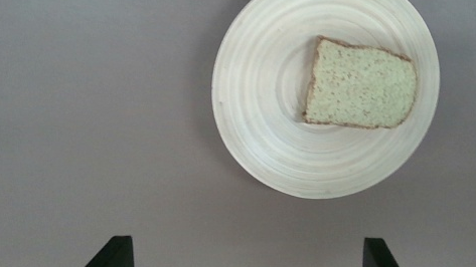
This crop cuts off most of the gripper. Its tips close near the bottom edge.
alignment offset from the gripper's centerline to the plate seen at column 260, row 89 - 0.7 centimeters left / 6.3 centimeters up
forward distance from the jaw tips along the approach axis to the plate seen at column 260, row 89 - 36.2 centimeters
